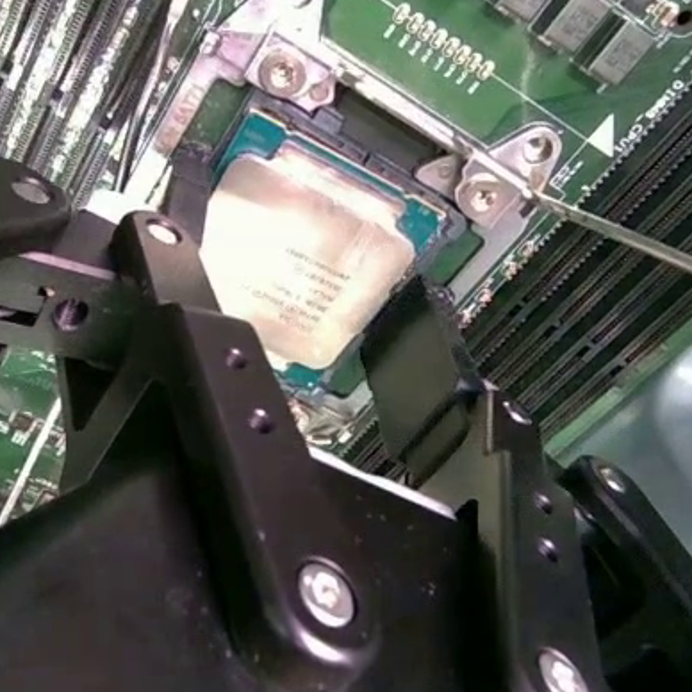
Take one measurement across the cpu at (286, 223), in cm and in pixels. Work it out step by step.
True size ≈ 4.5 cm
Edge pixels: (220, 165), (380, 305)
Apparent size = √((380 − 220)² + (305 − 165)²) = 213 px
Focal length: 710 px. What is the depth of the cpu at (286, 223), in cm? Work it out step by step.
Depth = focal length × true size ÷ apparent size = 710 × 4.5 ÷ 213 = 15.0 cm
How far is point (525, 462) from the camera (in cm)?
10.0
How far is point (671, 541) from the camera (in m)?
0.10
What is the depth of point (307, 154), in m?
0.14
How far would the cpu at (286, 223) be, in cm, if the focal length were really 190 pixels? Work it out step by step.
Depth = focal length × true size ÷ apparent size = 190 × 4.5 ÷ 213 = 4.0 cm
